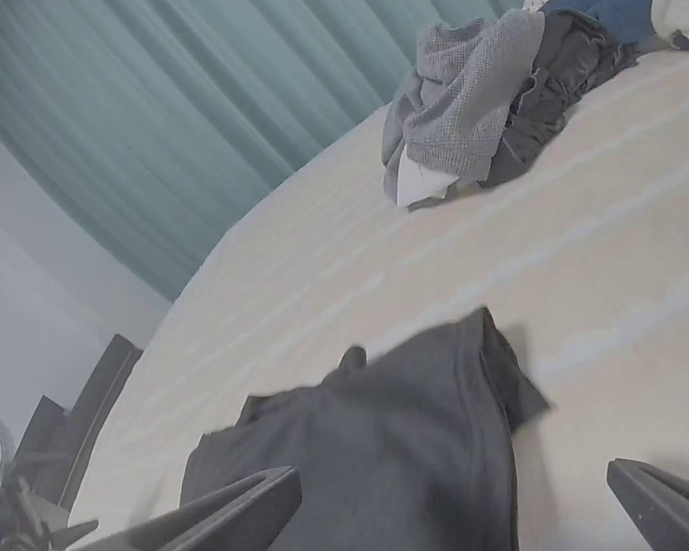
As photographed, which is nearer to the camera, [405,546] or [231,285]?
[405,546]

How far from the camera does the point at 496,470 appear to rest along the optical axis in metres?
0.103

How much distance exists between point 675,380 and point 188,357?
0.706m

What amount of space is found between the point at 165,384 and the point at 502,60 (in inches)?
29.67

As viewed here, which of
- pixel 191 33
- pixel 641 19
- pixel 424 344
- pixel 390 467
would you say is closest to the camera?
pixel 390 467

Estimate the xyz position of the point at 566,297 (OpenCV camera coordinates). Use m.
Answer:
(0.112, 0.010, 0.147)

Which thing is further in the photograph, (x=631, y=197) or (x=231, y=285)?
(x=231, y=285)

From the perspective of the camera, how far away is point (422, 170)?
308mm

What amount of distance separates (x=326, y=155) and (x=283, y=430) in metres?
1.123

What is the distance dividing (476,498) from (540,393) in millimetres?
54

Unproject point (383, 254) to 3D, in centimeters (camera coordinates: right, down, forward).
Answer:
(3.7, -2.1, 32.9)

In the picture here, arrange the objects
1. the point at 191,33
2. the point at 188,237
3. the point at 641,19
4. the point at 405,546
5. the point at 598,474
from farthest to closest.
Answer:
the point at 188,237 → the point at 191,33 → the point at 641,19 → the point at 405,546 → the point at 598,474

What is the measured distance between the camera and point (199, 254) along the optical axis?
7.495 feet

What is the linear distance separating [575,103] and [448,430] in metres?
0.346

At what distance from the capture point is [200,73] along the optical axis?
1.519 m

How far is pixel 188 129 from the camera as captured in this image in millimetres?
1726

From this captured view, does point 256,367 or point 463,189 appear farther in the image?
point 256,367

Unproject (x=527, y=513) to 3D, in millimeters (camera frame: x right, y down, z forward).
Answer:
(63, 90, 95)

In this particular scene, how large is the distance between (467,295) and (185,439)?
394 mm

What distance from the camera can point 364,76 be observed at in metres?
1.388

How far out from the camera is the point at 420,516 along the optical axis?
0.113 meters

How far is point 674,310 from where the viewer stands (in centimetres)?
9.8

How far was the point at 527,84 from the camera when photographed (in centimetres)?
26.0
